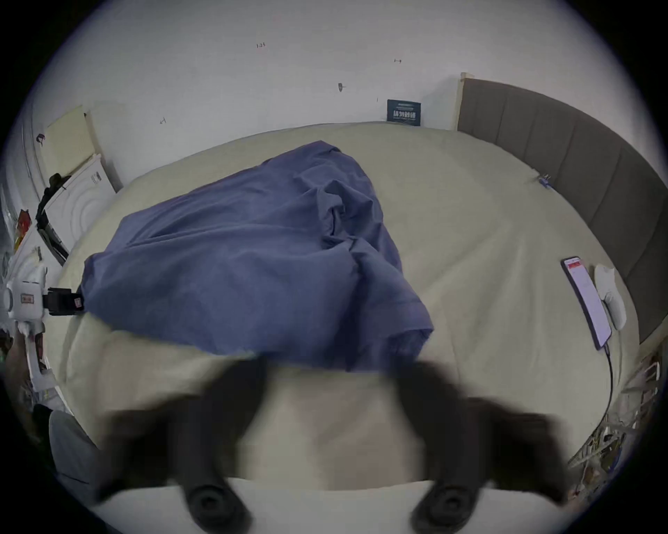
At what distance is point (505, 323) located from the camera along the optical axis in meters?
0.14

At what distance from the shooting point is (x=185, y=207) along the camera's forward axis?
0.27 metres

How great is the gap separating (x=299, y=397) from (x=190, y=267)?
18.3cm

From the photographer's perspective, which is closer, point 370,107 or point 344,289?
point 344,289

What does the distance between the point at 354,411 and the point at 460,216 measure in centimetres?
26.4

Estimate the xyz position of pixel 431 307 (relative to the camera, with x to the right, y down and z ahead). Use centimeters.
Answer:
(8.6, 3.6, 16.0)

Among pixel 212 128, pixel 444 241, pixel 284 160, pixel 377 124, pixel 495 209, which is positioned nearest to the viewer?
pixel 444 241

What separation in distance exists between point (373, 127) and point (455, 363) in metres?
0.78

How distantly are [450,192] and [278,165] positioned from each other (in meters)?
0.29

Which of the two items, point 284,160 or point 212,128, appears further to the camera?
point 212,128

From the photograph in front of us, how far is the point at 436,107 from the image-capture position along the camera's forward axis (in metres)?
0.69

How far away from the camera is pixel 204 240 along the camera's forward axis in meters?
0.20

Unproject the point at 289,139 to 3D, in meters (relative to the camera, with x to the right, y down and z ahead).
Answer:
(-0.149, -0.428, 0.560)

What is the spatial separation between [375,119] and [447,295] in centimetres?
96.0

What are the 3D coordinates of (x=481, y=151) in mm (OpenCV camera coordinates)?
(446, -352, 421)

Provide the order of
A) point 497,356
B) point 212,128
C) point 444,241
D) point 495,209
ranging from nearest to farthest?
point 497,356 → point 444,241 → point 495,209 → point 212,128

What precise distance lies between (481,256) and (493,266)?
0.063 feet

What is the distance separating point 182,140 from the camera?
2.386 ft

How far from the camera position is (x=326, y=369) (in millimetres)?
131

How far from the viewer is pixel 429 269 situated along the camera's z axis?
18.5 centimetres

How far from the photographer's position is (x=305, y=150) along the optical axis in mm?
314

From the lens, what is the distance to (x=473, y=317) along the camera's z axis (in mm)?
148
